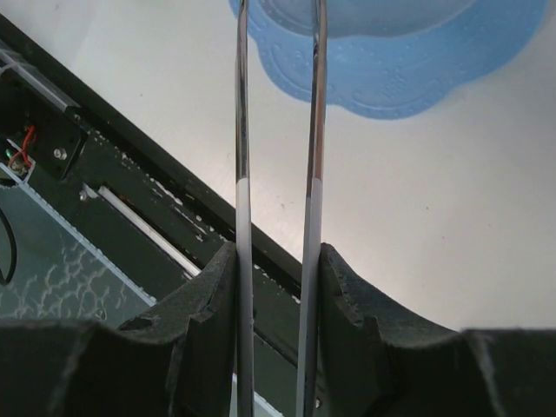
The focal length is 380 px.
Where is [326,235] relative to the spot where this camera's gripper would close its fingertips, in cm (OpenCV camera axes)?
(4.5, 1.0, 21.2)

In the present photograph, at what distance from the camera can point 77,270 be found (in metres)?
0.463

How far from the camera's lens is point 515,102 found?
0.965 feet

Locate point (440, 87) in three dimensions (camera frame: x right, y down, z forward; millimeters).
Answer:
(132, -99, 302)

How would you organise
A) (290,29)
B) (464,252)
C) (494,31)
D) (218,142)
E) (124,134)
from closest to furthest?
1. (290,29)
2. (494,31)
3. (464,252)
4. (218,142)
5. (124,134)

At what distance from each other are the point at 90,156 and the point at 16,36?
0.566 ft

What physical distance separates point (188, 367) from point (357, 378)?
33mm

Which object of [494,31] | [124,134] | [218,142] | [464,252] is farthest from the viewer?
[124,134]

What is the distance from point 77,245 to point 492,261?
0.450 meters

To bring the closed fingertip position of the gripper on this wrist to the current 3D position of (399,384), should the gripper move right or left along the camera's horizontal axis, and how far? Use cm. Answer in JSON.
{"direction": "right", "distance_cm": 1.6}

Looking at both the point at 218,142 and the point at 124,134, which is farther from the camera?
the point at 124,134

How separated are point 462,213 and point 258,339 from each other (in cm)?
23.7

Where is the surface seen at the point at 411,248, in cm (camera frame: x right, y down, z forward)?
(12.1, 3.7, 33.8)

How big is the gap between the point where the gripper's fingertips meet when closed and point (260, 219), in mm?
231

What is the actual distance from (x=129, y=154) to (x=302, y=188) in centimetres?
20.4

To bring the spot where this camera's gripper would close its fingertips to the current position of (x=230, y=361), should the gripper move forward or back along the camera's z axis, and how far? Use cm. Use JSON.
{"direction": "back", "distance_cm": 3.6}

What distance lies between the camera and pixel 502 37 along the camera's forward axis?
0.932 feet

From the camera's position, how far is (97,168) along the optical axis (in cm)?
43.1

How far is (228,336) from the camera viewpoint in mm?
110

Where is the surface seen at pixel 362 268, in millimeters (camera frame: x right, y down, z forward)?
(80, 58, 355)

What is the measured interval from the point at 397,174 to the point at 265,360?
235 mm

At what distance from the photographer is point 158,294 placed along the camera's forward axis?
42.8cm

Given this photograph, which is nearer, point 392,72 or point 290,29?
point 290,29

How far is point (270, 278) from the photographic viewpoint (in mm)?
385

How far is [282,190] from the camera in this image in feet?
1.206

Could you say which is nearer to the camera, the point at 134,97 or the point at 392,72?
the point at 392,72

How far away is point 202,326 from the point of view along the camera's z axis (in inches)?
2.94
